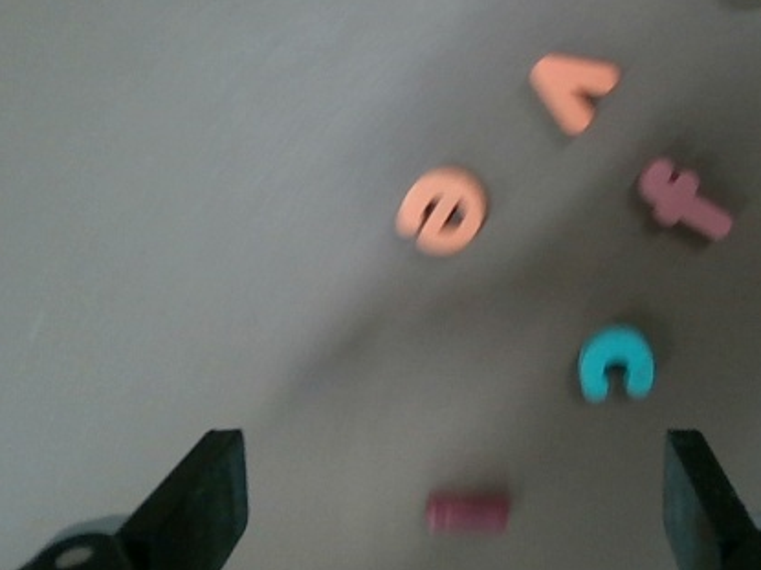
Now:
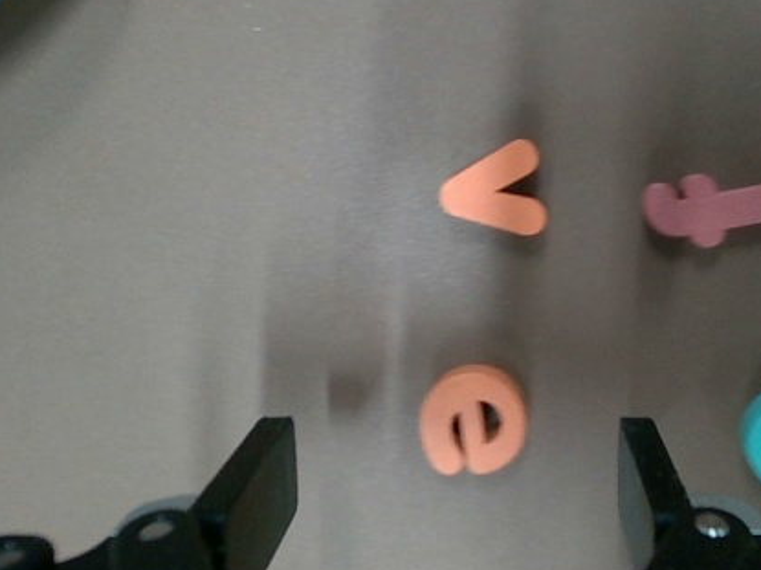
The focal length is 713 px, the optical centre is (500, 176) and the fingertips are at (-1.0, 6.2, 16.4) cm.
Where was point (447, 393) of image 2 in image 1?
[443, 181]
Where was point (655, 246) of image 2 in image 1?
[629, 197]
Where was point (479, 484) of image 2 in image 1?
[412, 255]
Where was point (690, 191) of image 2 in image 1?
[679, 180]
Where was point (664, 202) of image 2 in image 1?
[659, 176]
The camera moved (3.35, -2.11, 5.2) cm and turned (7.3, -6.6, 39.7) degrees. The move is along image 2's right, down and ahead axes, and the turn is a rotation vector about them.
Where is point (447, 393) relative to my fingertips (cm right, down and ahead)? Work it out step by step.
Match in image 1: (443, 181)
Lens distortion: small
Corrected for the turn = (443, 181) rotated by (-7.3, 6.6, -39.7) degrees = (566, 273)
Disparity in y = 273 - 393 = -120 px
Pixels from centre = 273 - 176 = 97 px
Depth = (focal length * move down - pixels from centre * move ahead) / disparity = (713 * (-2.11) - 97 * 5.2) / (-120) = (-1504.43 - 504.4) / (-120) = -2008.83 / (-120) = 16.7 cm
Right of the camera = (x - centre x) * depth / focal length = (447 - 500) * 16.7 / 713 = -1.2 cm
Down from the camera = (y - centre y) * depth / focal length = (393 - 176) * 16.7 / 713 = 5.1 cm
From the fingertips = (right, down, depth) - fingertips = (-1.2, 5.1, 16.7) - (-1.0, 6.2, 16.4) = (-0.2, -1.1, 0.3) cm
Between the fingers? maybe
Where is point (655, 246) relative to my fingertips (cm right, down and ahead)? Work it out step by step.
Match in image 1: (629, 197)
Lens distortion: small
Corrected for the turn = (629, 197) rotated by (-7.3, 6.6, -39.7) degrees = (724, 165)
Disparity in y = 165 - 246 = -81 px
Pixels from centre = 165 - 176 = -11 px
Depth = (focal length * move down - pixels from centre * move ahead) / disparity = (713 * (-2.11) - (-11) * 5.2) / (-81) = (-1504.43 - (-57.2)) / (-81) = -1447.23 / (-81) = 17.9 cm
Right of the camera = (x - centre x) * depth / focal length = (655 - 500) * 17.9 / 713 = 3.9 cm
Down from the camera = (y - centre y) * depth / focal length = (246 - 176) * 17.9 / 713 = 1.8 cm
From the fingertips = (right, down, depth) - fingertips = (3.9, 1.8, 17.9) - (-1.0, 6.2, 16.4) = (4.9, -4.4, 1.5) cm
Between the fingers? no
